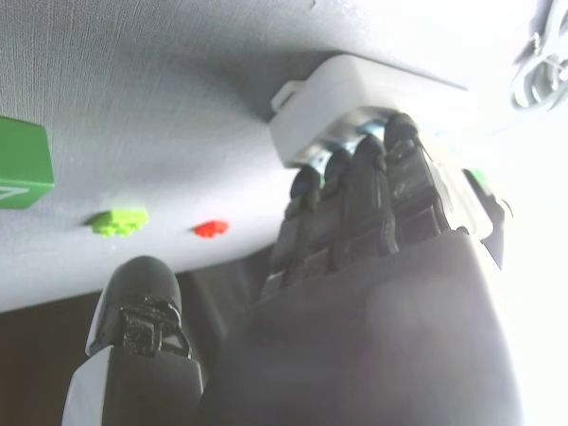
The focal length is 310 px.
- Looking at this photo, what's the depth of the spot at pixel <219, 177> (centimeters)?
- 25cm
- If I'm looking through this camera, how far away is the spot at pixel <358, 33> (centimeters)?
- 14cm
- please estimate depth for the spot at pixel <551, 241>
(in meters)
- 0.48m
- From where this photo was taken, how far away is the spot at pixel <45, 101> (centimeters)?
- 12cm
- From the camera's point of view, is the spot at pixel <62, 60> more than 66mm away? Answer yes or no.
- yes
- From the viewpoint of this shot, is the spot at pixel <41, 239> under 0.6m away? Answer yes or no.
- yes
